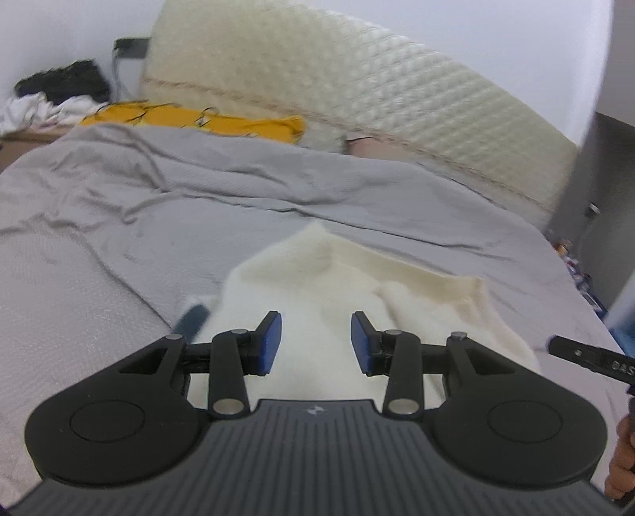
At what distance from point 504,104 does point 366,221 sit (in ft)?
2.51

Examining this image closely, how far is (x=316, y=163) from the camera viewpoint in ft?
2.12

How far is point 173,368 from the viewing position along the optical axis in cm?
7.4

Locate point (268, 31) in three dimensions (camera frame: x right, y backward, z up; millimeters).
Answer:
(-153, -722, 675)

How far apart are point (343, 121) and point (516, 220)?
626 mm

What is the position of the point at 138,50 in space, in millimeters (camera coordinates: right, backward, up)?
(-664, -752, 741)

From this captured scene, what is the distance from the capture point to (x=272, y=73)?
2.595 feet

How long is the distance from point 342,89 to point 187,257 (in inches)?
28.86

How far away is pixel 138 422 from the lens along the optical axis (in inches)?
1.83

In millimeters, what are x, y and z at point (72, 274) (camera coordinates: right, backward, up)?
(-298, -264, -30)

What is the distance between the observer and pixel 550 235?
1094 mm

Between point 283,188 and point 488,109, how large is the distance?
806 mm

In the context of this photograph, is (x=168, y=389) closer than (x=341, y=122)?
Yes

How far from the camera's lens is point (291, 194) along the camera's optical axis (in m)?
0.61

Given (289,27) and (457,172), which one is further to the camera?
(457,172)

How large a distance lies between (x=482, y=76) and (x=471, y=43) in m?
0.16

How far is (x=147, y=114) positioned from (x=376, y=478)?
0.90 m

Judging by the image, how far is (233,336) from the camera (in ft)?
0.33

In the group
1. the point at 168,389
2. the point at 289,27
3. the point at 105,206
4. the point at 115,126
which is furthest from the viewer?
the point at 289,27

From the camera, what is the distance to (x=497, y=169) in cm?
93.2

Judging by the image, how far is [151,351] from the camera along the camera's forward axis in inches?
3.22

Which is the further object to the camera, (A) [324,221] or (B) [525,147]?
(B) [525,147]

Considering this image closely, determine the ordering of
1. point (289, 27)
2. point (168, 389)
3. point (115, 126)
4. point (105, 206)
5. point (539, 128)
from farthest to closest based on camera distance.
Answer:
point (539, 128)
point (289, 27)
point (115, 126)
point (105, 206)
point (168, 389)
